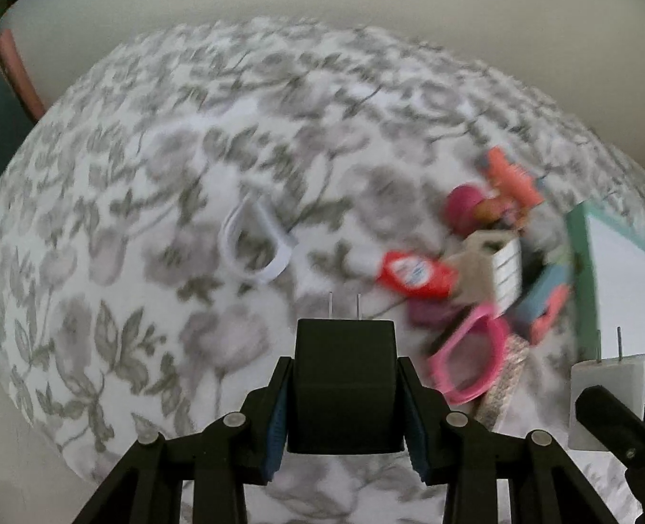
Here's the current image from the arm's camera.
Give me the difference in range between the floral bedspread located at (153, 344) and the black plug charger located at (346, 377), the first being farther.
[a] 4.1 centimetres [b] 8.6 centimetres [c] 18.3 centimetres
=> [b] 8.6 centimetres
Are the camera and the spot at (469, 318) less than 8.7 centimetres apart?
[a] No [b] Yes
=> [a] No
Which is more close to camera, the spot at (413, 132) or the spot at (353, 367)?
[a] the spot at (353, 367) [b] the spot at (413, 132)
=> [a] the spot at (353, 367)
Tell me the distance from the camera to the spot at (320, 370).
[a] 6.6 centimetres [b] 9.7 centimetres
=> [b] 9.7 centimetres
